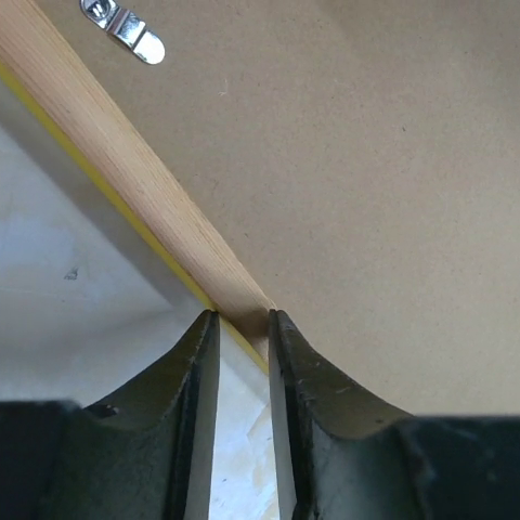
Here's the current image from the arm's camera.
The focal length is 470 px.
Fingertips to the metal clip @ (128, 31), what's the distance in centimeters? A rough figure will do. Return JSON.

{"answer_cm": 9}

